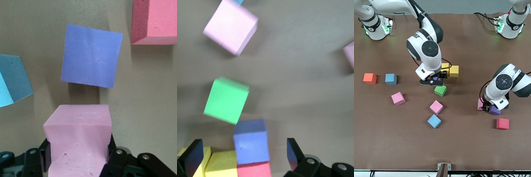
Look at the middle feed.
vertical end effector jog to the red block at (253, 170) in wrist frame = Down: 10.2 cm.
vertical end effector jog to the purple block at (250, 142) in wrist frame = Down: 4.5 cm.
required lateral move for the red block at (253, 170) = Right.
